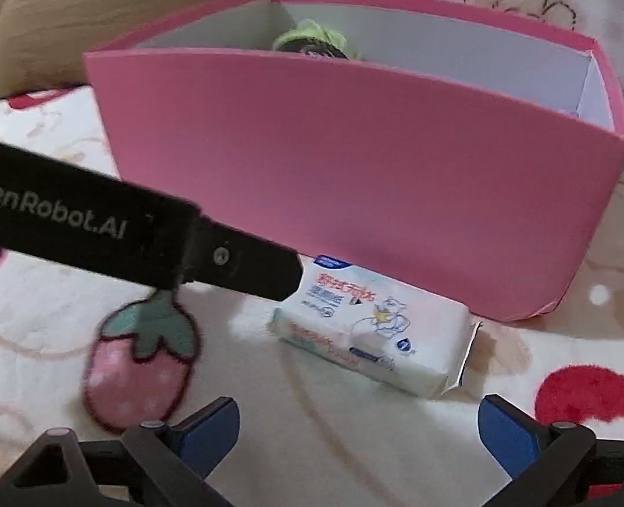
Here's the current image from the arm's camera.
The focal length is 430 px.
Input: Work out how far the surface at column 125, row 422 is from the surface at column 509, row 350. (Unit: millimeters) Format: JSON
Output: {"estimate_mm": 176}
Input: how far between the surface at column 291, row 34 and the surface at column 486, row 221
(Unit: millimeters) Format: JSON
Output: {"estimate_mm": 253}
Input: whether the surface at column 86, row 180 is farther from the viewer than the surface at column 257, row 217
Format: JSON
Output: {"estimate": false}
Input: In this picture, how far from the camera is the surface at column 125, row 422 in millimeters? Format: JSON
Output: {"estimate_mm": 164}
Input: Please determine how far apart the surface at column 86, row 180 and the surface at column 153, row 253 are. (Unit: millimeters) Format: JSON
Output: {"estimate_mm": 24}
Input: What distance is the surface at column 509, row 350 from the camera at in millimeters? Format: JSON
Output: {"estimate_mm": 182}
